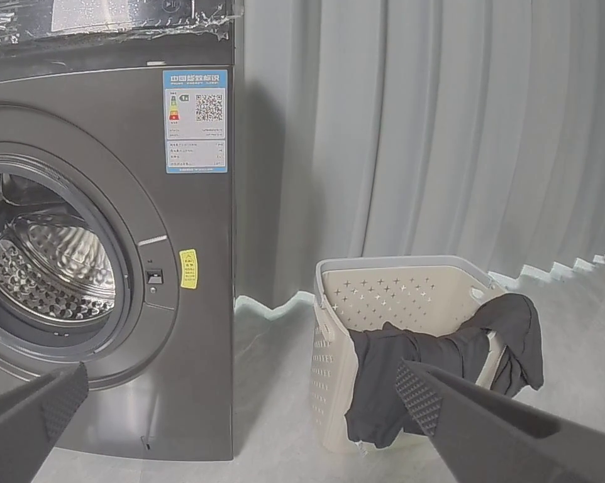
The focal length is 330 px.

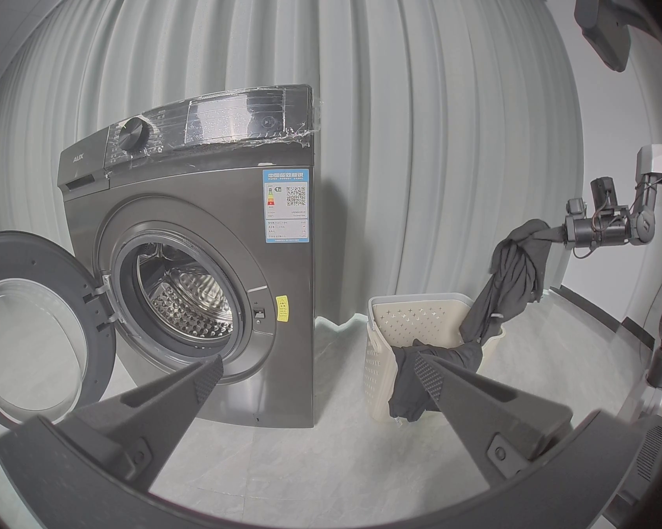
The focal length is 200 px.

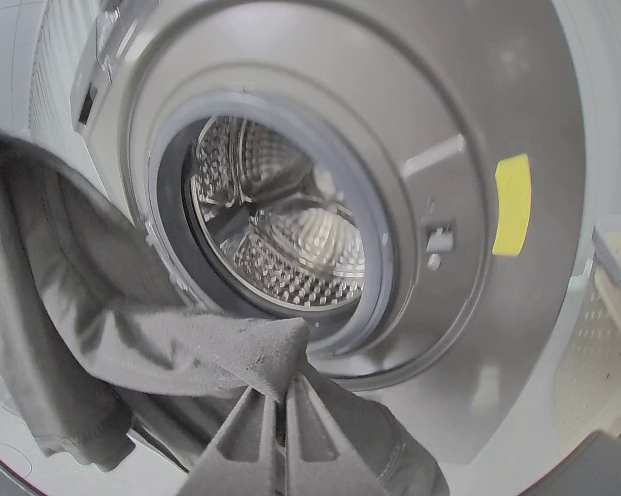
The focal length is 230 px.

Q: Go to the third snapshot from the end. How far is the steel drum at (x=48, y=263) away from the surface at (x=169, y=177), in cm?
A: 49.8 cm
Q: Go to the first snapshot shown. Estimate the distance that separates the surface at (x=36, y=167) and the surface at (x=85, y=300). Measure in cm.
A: 35.5 cm
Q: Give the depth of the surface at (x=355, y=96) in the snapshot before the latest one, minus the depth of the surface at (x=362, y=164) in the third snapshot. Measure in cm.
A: 50.2 cm
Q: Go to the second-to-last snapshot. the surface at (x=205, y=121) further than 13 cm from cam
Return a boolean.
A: true
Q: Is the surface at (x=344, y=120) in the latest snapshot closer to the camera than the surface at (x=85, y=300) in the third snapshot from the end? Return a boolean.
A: true
